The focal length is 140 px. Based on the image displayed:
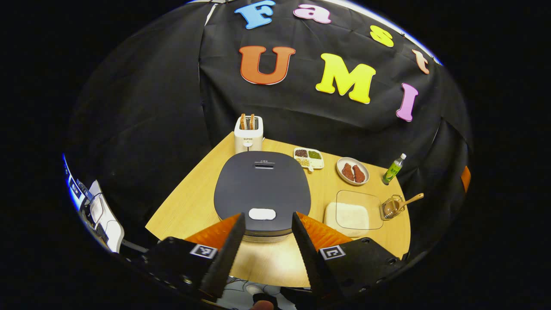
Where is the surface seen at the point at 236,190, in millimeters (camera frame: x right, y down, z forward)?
(-73, 77, 256)

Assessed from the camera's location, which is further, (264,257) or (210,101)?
(210,101)

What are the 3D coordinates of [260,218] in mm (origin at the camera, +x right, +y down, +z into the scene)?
(-24, 120, 212)

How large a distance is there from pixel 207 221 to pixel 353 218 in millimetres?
487

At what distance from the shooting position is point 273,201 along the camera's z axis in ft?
0.807

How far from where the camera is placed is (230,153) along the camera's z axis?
0.635 metres

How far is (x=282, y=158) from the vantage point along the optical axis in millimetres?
360

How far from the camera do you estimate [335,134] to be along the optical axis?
0.767m

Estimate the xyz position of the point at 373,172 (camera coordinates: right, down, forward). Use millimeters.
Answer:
(553, 99, 611)

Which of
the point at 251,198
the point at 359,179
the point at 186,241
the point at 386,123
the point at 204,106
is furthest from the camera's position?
the point at 204,106

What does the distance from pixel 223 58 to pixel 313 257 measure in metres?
0.954

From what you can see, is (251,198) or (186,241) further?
(251,198)

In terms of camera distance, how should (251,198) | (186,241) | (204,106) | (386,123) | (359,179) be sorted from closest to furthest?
(186,241) < (251,198) < (359,179) < (386,123) < (204,106)

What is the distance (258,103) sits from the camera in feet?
2.393

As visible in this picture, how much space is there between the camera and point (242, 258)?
0.265 m

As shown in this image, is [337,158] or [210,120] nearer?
[337,158]

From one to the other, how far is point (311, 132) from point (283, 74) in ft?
1.364

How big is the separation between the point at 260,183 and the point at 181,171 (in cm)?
81.4

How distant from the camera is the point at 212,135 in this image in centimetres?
92.0

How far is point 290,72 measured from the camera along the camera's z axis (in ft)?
1.960

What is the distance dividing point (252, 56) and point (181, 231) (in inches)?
37.70

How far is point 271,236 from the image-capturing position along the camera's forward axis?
22.8cm

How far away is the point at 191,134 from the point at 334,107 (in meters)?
0.906
